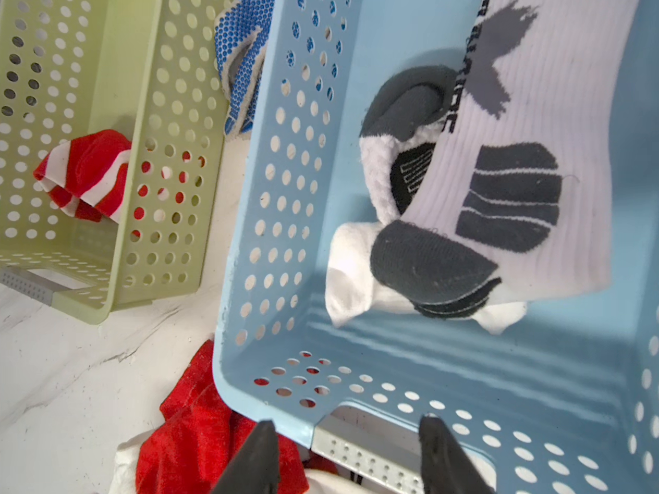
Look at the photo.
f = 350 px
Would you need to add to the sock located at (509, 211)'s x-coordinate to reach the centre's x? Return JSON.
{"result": "no"}
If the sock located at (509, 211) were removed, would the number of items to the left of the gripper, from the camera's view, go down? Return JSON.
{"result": "no"}
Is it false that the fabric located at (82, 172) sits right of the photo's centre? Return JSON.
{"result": "yes"}
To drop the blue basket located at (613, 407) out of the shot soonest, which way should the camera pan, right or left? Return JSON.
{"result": "left"}
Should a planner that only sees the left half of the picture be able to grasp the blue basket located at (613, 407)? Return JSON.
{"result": "no"}
